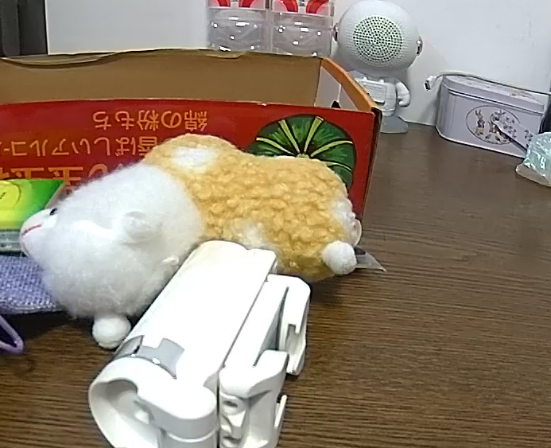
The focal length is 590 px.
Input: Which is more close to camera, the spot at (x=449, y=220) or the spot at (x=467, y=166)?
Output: the spot at (x=449, y=220)
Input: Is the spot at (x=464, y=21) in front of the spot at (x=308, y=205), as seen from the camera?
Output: no
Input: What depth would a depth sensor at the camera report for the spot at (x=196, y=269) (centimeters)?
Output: about 20.6 cm
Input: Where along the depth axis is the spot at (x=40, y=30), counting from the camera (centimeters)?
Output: about 57.9 cm
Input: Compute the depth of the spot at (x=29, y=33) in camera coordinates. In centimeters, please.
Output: about 55.8 cm
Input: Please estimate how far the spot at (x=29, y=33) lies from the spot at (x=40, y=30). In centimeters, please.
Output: about 2.4 cm
